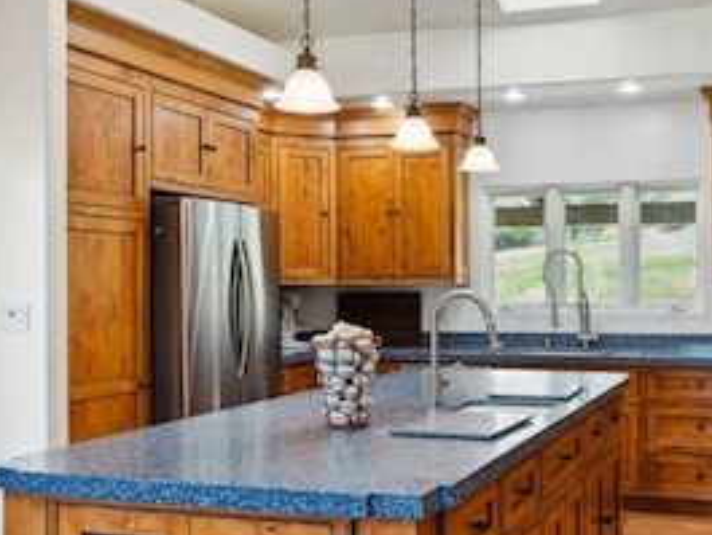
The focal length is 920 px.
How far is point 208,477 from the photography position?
2014mm

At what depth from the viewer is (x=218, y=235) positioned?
4.50m

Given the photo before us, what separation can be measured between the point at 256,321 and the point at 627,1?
2.61 m

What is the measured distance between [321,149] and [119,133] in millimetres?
2014

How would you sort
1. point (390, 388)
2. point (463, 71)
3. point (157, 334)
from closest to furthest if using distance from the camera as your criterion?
point (390, 388) → point (157, 334) → point (463, 71)

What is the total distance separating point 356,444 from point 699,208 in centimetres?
396

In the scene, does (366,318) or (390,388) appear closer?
(390,388)

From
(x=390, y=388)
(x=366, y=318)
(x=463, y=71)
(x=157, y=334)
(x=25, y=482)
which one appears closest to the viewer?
(x=25, y=482)

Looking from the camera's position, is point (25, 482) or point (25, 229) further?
point (25, 229)

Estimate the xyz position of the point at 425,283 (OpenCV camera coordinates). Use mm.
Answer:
(466, 106, 5949)

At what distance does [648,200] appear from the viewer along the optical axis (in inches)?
226

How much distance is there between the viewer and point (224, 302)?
4.52 meters

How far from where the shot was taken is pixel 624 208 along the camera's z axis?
5.77m

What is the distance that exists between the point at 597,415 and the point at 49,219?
7.30 feet

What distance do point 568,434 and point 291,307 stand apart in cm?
378

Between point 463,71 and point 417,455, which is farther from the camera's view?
point 463,71

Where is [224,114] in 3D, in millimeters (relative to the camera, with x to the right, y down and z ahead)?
(-663, -798, 5006)

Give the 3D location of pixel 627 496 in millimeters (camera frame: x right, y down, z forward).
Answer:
(1556, 1313, 5083)

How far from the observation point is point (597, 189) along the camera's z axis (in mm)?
5852

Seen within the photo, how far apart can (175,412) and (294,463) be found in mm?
2226

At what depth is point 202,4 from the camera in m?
5.50

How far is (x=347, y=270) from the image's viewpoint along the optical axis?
6.06 m

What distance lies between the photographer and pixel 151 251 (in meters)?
4.35
